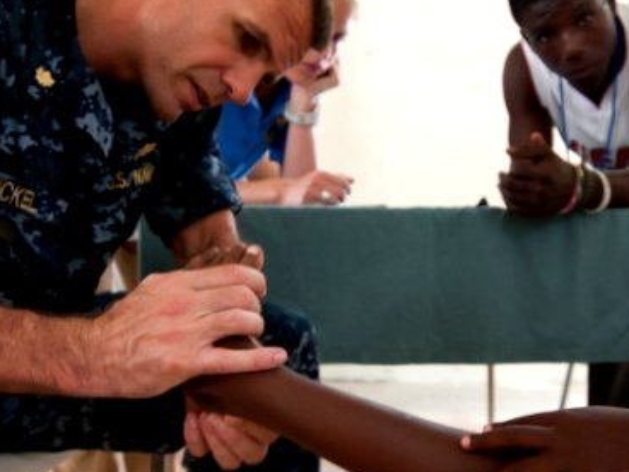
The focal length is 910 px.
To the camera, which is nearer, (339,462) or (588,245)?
(339,462)

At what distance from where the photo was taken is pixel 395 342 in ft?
6.20

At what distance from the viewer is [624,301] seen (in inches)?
73.1

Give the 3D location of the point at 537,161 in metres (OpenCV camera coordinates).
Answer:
(0.45, -0.15, 1.77)

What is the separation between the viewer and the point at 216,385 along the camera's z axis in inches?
41.2

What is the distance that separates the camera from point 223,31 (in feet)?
4.21

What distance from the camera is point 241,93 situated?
52.5 inches

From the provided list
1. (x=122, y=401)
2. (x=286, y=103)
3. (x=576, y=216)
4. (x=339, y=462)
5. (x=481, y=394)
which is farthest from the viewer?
(x=481, y=394)

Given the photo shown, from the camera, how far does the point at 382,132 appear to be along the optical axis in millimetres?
6459

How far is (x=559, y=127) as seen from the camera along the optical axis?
8.11ft

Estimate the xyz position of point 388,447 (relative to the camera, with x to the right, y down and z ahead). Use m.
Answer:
(0.07, 0.21, 0.89)

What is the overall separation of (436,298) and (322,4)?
73cm

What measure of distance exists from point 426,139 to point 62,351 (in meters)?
5.55

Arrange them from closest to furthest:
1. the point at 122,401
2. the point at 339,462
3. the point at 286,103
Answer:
the point at 339,462 < the point at 122,401 < the point at 286,103

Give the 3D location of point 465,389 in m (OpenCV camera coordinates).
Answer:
(0.98, 0.98, 5.74)

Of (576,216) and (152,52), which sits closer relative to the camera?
(152,52)

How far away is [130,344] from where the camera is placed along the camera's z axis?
1032mm

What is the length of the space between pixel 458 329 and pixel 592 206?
15.0 inches

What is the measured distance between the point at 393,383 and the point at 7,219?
16.0 feet

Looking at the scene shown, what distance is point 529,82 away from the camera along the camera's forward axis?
8.26 ft

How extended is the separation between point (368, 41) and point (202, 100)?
17.5 feet

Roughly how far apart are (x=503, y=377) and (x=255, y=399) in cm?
515

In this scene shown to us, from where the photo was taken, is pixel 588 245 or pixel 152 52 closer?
pixel 152 52
